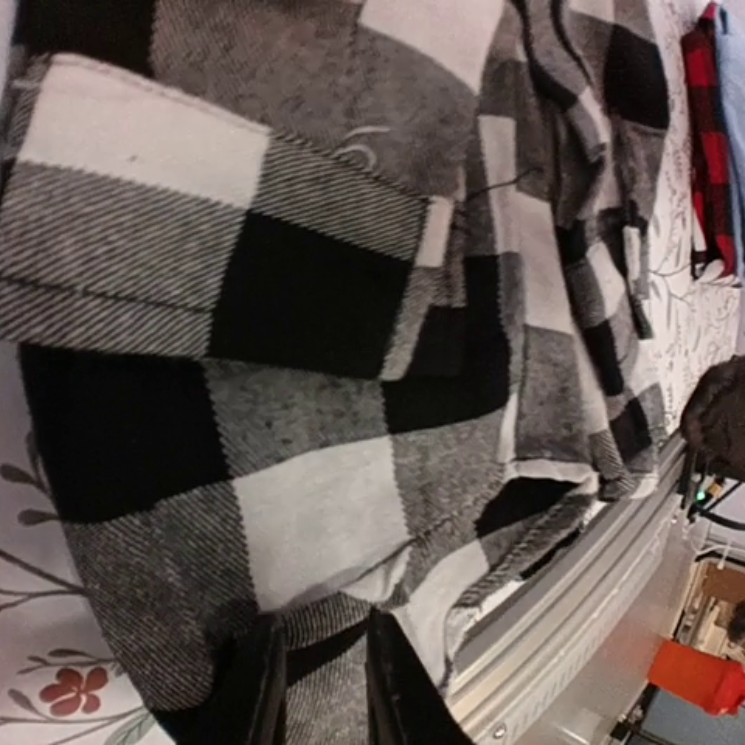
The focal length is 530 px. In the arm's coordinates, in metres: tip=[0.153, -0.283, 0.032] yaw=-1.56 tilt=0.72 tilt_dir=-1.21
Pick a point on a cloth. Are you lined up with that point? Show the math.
Cloth: pixel (315, 267)
Going straight down, the gripper lands at: (303, 614)
Offset right in the picture ≈ 0.009 m
Offset up in the picture ≈ 0.068 m
Picture right, in the arm's axes = (cos(yaw), sin(yaw)) = (cos(-1.56), sin(-1.56)) = (0.011, -1.000)
Picture up, in the arm's axes = (-sin(yaw), cos(yaw)) = (1.000, 0.011)
Move = offset right × picture right + offset up × picture up = 0.009 × (0.011, -1.000) + 0.068 × (1.000, 0.011) = (0.068, -0.008) m
New position = tip + move = (0.153, -0.283) + (0.068, -0.008) = (0.221, -0.291) m
Distance to move = √(0.068² + (-0.008)²) = 0.068 m
Lined up (within 0.02 m)? 0.068 ≥ 0.02, so no
